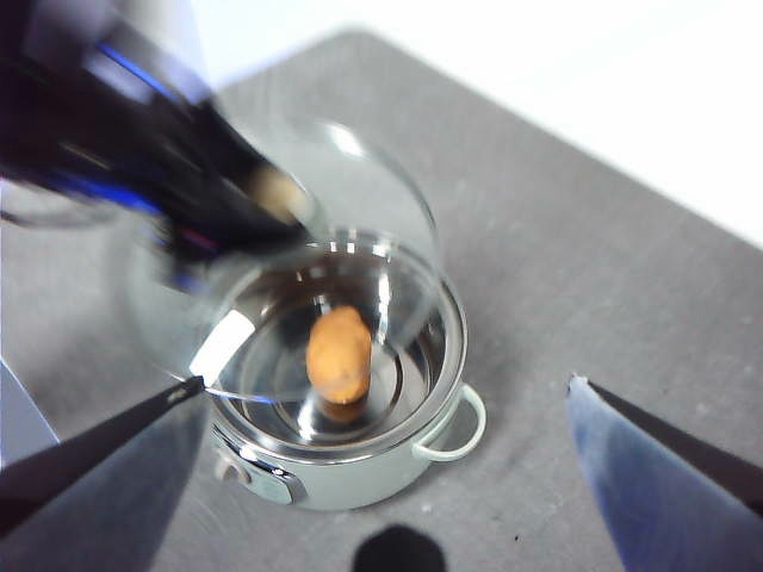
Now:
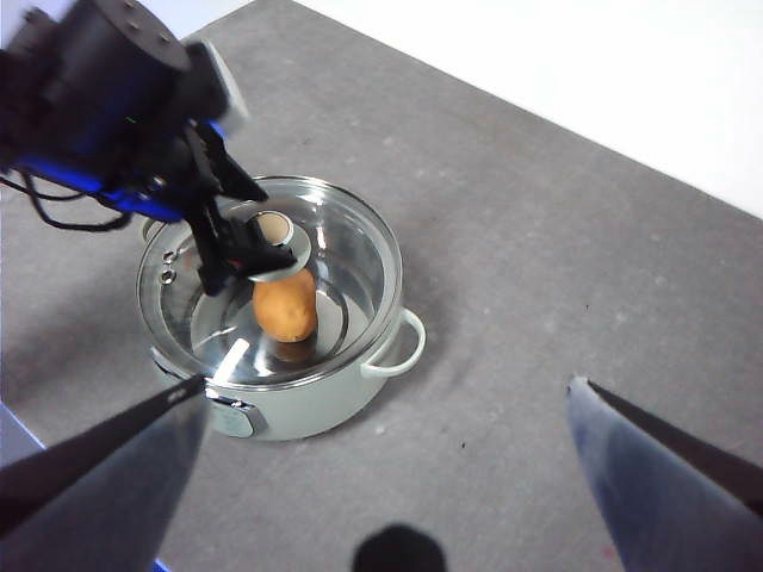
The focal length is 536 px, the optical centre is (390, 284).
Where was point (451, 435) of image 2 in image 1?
[503, 524]
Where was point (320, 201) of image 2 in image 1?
[384, 253]
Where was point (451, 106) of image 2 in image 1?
[529, 154]
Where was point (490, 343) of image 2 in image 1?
[553, 422]
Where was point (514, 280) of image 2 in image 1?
[585, 353]
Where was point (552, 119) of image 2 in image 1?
[638, 176]
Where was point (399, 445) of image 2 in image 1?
[445, 527]
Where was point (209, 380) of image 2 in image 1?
[253, 446]
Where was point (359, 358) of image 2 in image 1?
[412, 438]
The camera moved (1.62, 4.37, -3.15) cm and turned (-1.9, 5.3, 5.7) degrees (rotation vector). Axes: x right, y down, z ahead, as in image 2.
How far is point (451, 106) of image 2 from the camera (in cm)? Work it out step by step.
Same point in image 1: (529, 154)
Lens distortion: small
With the camera's turn undone = (529, 154) rotated by (1.9, -5.3, -5.7) degrees = (464, 127)
Disparity in y = 127 - 106 = 21 px
Pixels from centre = 127 - 284 = -157 px
Depth = (focal length · move down - pixels from centre · move ahead) / disparity = (536 · 4.37 - (-157) · (-3.15)) / 21 = (2342.32 - 494.55) / 21 = 1847.77 / 21 = 88.0 cm
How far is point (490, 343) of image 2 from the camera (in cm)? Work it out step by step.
Same point in image 1: (553, 422)
Lens distortion: small
With the camera's turn undone = (553, 422) rotated by (1.9, -5.3, -5.7) degrees = (511, 386)
Disparity in y = 386 - 343 = 43 px
Pixels from centre = 386 - 284 = 102 px
Depth = (focal length · move down - pixels from centre · move ahead) / disparity = (536 · 4.37 - 102 · (-3.15)) / 43 = (2342.32 - (-321.3)) / 43 = 2663.62 / 43 = 61.9 cm
